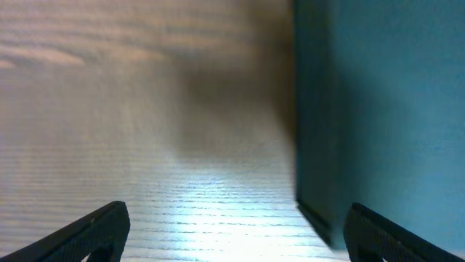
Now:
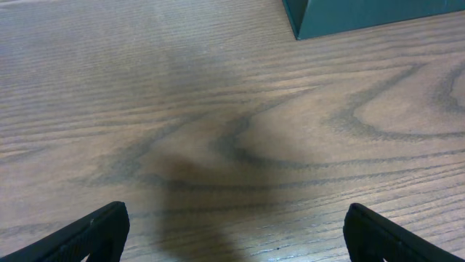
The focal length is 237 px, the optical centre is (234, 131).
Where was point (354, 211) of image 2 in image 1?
on the gripper
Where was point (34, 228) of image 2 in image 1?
out of view
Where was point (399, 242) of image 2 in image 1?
on the gripper
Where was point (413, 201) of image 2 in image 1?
out of view
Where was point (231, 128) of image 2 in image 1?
out of view
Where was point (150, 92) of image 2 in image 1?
hidden
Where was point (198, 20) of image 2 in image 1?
[177, 143]
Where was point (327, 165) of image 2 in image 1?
out of view
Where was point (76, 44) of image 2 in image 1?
[20, 148]
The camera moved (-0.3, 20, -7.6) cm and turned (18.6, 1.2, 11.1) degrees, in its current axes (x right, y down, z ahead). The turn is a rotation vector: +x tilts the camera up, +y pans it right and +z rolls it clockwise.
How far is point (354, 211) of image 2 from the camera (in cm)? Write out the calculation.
Match in image 1: it moves with the camera, so can't triangulate
Depth: about 8.6 cm
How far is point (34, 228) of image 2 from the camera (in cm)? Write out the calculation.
Match in image 1: out of view, so can't triangulate
Depth: about 18.4 cm
